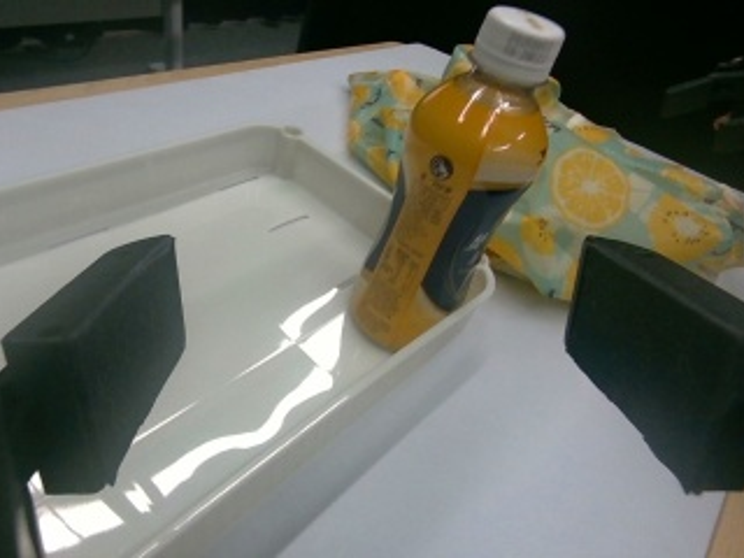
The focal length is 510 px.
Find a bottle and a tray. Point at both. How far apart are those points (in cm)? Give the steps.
Bottle: at (445, 198), depth ~ 21.3 cm
Tray: at (84, 198), depth ~ 29.1 cm
Offset across the image ~ 19.3 cm
Depth offset = 29.1 - 21.3 = 7.8 cm
Straight-line distance = sqrt(offset across the image**2 + depth offset**2) = sqrt(19.3**2 + 7.8**2) = 20.8 cm
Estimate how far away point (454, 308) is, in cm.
26.8
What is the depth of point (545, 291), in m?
0.311
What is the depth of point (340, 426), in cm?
22.9
